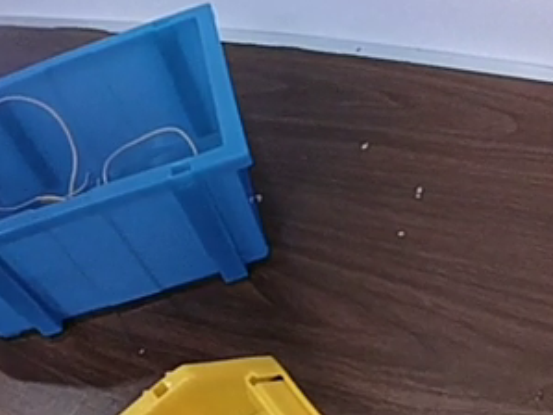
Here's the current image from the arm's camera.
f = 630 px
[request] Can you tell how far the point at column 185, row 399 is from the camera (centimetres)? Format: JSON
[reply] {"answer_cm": 29.5}
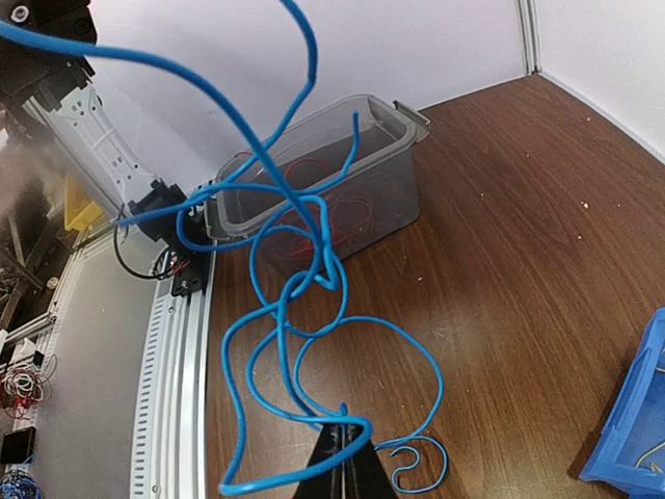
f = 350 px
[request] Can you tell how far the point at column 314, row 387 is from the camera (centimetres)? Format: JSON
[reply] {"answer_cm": 35.2}
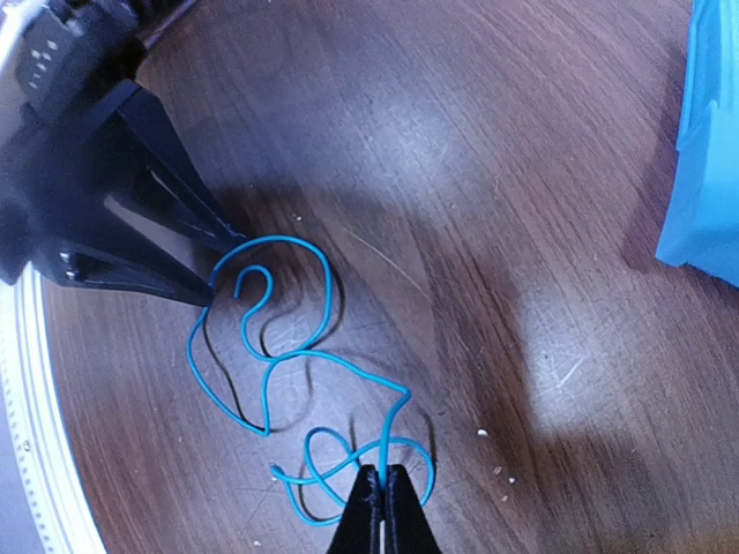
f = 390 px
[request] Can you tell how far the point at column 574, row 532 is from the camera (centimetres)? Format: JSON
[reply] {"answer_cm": 11.1}
